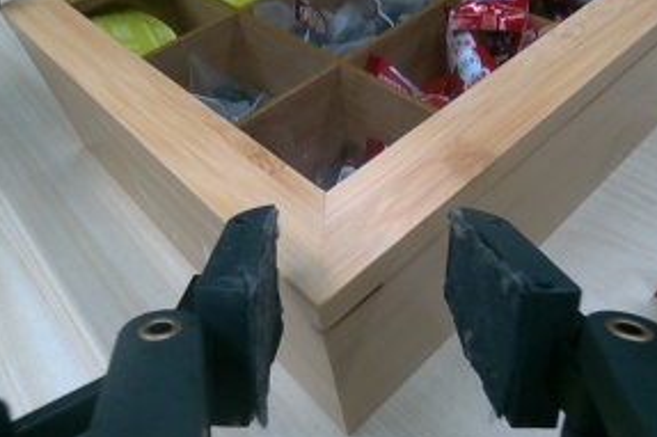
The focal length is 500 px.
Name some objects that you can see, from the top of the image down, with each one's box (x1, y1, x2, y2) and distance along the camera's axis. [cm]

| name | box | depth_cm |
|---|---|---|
| red snack bar | [520, 16, 556, 53] | 18.9 |
| red snack bar | [446, 27, 497, 98] | 17.9 |
| clear plastic packet | [188, 55, 268, 124] | 22.8 |
| red snack bar | [364, 55, 421, 96] | 19.3 |
| red snack bar | [421, 71, 458, 108] | 22.3 |
| red snack bar | [364, 137, 387, 160] | 19.7 |

